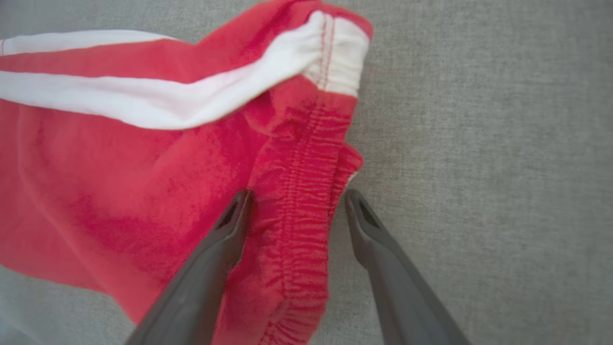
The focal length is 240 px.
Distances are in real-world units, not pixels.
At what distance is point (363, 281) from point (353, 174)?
0.044 metres

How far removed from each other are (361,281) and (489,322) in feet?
0.160

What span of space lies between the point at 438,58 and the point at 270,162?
3.25 inches

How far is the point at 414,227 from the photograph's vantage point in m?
0.093

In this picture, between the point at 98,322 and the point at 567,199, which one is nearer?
the point at 567,199

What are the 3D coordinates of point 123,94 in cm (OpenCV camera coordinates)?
(-9.1, -3.8, 11.5)

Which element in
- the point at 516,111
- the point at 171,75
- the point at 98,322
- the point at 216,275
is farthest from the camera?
the point at 98,322

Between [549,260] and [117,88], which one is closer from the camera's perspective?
[549,260]

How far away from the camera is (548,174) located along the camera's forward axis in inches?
3.29

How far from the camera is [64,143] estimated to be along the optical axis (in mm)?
137

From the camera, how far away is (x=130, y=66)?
0.395 ft

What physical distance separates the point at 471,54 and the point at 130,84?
15.9cm

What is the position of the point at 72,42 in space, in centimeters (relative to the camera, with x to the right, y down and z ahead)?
(-14.7, -8.1, 14.0)

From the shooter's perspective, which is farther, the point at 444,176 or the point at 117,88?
the point at 117,88

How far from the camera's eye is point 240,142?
0.106 meters

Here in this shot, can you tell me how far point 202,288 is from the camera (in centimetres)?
6.2

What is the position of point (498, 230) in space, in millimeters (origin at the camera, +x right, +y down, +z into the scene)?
(73, 22, 86)

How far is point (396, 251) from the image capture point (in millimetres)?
71

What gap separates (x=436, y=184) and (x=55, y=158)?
8.40 inches

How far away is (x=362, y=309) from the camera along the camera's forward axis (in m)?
0.096

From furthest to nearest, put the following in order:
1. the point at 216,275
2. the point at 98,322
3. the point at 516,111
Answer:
the point at 98,322 > the point at 516,111 > the point at 216,275

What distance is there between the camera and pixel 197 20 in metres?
0.131

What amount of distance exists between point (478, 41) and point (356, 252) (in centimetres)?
9.9
